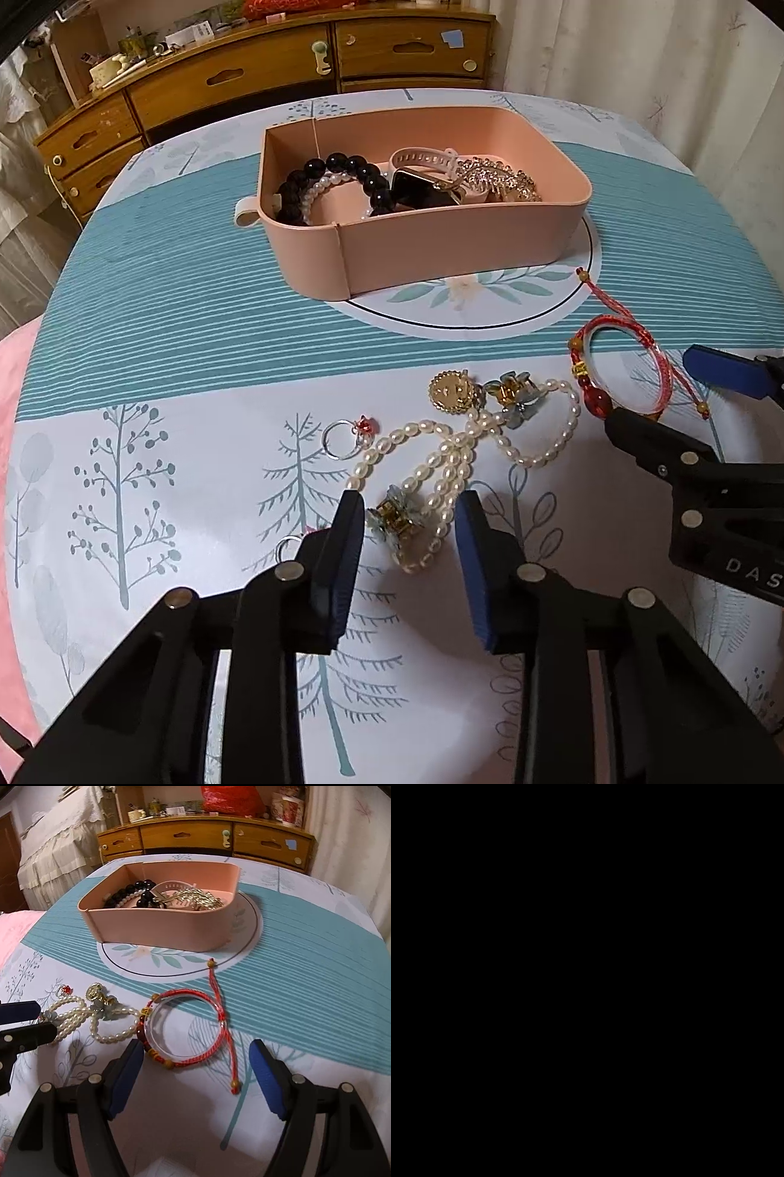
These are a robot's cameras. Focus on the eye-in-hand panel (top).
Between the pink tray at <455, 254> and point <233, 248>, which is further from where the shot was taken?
point <233, 248>
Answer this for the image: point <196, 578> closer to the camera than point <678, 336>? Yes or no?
yes
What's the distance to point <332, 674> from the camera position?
around 114 mm
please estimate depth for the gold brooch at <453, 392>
around 157 mm
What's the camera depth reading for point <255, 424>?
around 159 mm
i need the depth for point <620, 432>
around 137 mm
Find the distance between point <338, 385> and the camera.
around 166 mm
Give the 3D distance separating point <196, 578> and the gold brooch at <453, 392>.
around 140 mm
